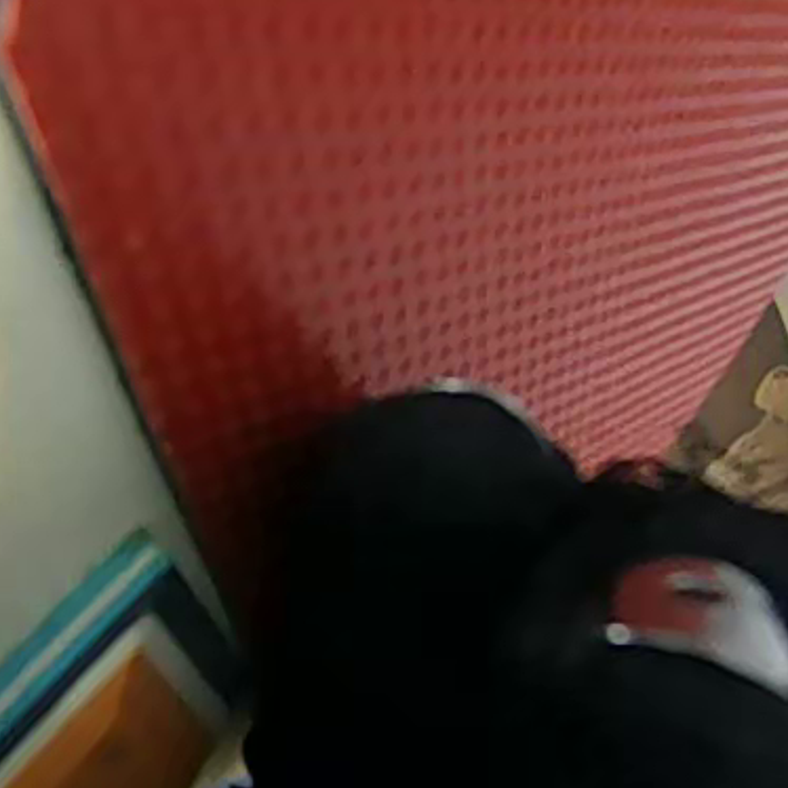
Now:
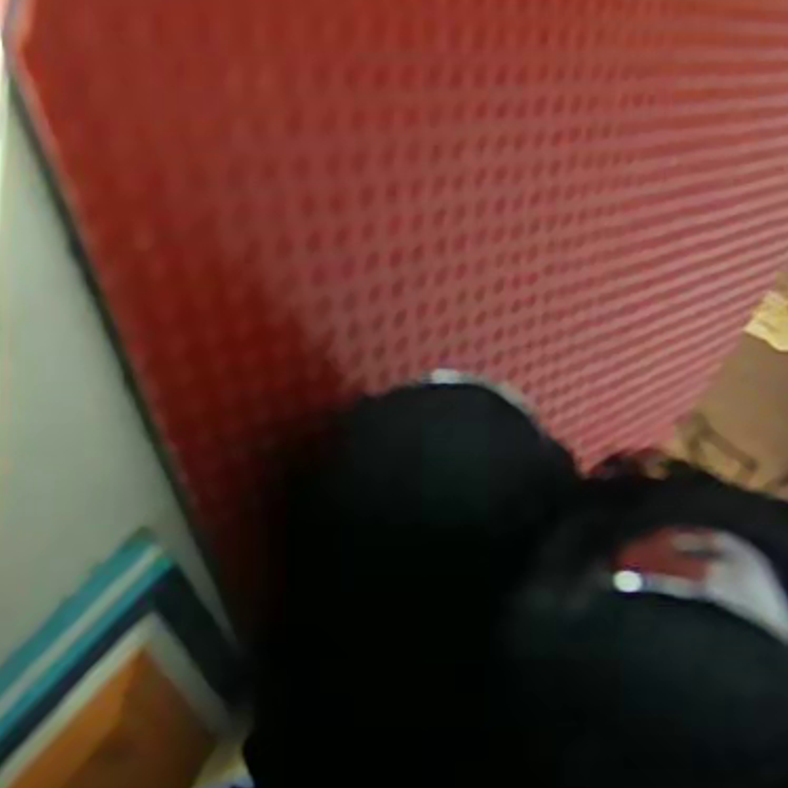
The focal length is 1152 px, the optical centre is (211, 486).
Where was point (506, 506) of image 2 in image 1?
on the gripper
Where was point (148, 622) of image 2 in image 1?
on the gripper
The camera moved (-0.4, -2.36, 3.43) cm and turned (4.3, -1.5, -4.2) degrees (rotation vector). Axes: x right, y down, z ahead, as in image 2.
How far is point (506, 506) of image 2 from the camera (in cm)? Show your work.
Same point in image 1: it moves with the camera, so can't triangulate
Estimated depth: about 8.1 cm
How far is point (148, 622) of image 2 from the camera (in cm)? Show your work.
Same point in image 1: it moves with the camera, so can't triangulate
Estimated depth: about 8.2 cm
